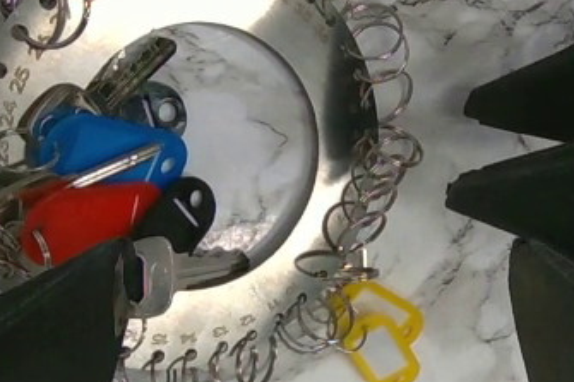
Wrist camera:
Which is nearer to bumping into the bottom border of the picture: the red tag at (65, 221) or the blue tag at (86, 139)?
a. the red tag
b. the blue tag
-> a.
If each half of the frame held a separate inventory, which half's inventory, left or right, would be missing the blue tag at (86, 139)?
a. left
b. right
-> b.
Measuring sideways from the red tag at (65, 221), which edge of the frame, left or right, could a ruler reach in the shortest distance?
a. left
b. right
-> a.
